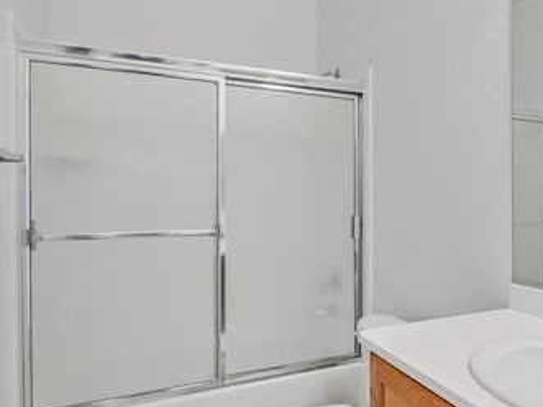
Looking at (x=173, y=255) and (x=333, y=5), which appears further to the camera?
(x=333, y=5)

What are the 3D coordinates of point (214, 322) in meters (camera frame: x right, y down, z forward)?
(-0.24, 0.54, 2.08)

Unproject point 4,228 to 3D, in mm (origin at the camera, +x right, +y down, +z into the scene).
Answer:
(-887, 87, 1696)

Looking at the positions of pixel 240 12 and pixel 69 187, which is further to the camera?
pixel 240 12

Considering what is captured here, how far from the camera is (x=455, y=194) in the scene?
149cm

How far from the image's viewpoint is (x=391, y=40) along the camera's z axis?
1.90m

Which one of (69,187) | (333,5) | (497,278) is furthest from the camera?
(333,5)

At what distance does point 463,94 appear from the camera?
1.44m

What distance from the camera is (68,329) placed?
191 centimetres

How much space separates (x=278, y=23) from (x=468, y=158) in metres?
1.74

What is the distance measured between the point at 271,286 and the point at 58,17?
5.65 feet

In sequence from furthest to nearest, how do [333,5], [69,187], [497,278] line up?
[333,5] > [69,187] > [497,278]

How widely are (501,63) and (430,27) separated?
1.40 feet

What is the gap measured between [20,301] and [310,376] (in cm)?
125

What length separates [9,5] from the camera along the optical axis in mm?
1694

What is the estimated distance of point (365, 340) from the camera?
1080 mm

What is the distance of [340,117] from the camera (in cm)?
223

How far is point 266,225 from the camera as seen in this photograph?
85.2 inches

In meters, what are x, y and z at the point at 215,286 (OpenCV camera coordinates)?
(-0.23, 0.38, 2.08)

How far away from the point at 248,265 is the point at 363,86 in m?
1.06

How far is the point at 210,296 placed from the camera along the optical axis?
2.08 metres

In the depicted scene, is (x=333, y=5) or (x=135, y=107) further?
(x=333, y=5)

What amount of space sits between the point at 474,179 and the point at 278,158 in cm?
103
